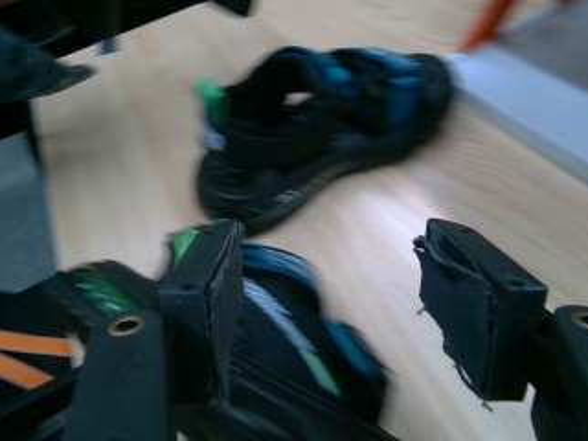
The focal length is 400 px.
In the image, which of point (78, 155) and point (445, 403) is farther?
point (78, 155)

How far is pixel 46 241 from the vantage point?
121.1 centimetres

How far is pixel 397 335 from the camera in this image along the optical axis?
7.82 inches

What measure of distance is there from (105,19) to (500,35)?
0.303 m

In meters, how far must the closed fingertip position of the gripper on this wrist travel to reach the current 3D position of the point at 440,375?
0.112

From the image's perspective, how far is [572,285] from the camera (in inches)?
7.83

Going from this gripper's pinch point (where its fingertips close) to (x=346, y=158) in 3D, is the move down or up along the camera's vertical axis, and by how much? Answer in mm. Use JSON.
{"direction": "up", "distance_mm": 47}

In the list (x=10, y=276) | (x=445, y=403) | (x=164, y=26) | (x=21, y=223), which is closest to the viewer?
(x=445, y=403)

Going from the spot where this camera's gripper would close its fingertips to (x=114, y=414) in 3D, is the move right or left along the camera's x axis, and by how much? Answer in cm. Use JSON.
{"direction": "left", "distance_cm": 3.2}

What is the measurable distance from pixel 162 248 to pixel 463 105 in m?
0.238

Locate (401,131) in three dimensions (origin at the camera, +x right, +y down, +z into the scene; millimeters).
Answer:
(70, -58, 257)

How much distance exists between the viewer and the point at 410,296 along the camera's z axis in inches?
8.27

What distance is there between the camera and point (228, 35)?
42.2 centimetres

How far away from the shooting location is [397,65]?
0.239m

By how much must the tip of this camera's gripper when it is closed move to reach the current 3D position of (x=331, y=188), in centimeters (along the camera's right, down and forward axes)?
(1.5, -3.0, 15.4)

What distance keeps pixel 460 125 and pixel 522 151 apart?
45 mm

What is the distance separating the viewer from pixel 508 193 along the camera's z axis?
24.0 centimetres

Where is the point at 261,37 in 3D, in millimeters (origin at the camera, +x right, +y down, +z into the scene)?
(-33, -187, 407)

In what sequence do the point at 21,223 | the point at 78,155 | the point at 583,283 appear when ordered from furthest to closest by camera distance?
1. the point at 21,223
2. the point at 78,155
3. the point at 583,283

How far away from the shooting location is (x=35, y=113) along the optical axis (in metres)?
0.388

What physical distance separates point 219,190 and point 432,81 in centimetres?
15.6

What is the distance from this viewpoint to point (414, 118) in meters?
0.258

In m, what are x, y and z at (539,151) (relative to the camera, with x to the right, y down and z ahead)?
(0.158, -0.045, 0.254)

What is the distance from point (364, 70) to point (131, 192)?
187 millimetres

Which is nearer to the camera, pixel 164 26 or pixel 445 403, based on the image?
pixel 445 403

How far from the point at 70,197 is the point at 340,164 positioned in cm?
20.7

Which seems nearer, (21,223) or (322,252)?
(322,252)
